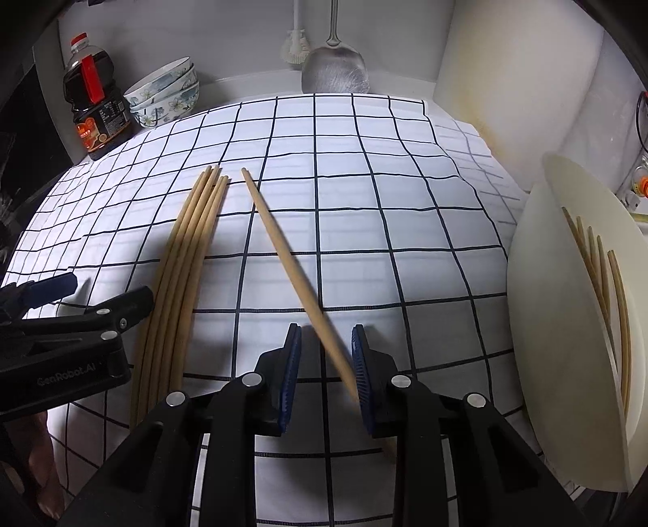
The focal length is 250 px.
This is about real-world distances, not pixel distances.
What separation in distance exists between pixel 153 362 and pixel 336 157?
216 millimetres

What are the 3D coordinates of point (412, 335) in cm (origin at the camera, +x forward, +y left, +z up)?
(12.8, -4.8, -3.2)

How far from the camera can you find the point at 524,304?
10.7 centimetres

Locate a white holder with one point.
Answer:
[567, 324]

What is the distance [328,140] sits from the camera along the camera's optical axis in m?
0.23

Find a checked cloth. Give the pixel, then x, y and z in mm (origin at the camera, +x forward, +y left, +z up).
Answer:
(405, 243), at (160, -54, 22)

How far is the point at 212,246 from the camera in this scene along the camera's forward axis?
15.8 cm

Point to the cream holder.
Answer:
(539,324)

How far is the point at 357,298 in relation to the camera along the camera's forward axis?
0.14 metres

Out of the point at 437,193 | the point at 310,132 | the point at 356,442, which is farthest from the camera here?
the point at 310,132

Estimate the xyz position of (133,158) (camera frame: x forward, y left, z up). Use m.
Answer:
(0.227, 0.251, 0.154)

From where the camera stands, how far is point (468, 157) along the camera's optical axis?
0.23 meters

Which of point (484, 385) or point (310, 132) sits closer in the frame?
point (484, 385)

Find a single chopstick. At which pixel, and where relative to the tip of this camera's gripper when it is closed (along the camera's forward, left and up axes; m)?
(284, 251), offset (0.025, 0.027, 0.052)

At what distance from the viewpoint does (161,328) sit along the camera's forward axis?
0.403ft

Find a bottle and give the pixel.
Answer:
(95, 106)

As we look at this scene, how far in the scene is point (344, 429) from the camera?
0.10 meters

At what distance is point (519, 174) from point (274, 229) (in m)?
0.29

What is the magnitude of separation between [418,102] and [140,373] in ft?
1.28

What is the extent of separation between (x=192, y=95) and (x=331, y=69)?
20.3 cm

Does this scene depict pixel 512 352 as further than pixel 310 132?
No

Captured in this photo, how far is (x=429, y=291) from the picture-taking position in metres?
0.14
